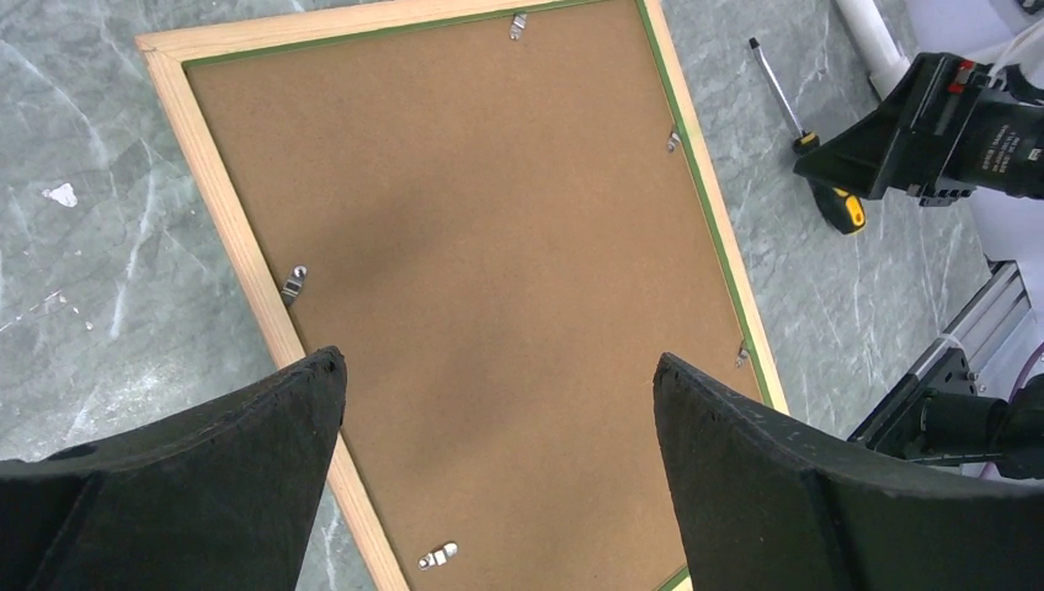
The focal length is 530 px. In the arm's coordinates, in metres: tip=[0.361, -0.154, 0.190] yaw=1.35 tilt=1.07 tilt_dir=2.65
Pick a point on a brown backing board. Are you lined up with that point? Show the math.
Brown backing board: at (454, 171)
Where the gripper would land if it went straight down: (377, 361)
Offset right in the image ≈ 0.041 m
Offset up in the image ≈ 0.116 m
Image right, in the arm's axes = (cos(yaw), sin(yaw)) = (cos(1.35), sin(1.35)) = (0.219, 0.976)
Image up, in the arm's axes = (-sin(yaw), cos(yaw)) = (-0.976, 0.219)
Move = offset right × image right + offset up × image up = 0.041 × (0.219, 0.976) + 0.116 × (-0.976, 0.219) = (-0.104, 0.065) m
Goal = tip + move = (0.361, -0.154) + (-0.104, 0.065) = (0.257, -0.089) m
Length of the move = √((-0.104)² + 0.065²) = 0.123 m
Lined up (within 0.02 m)? 0.123 ≥ 0.02, so no
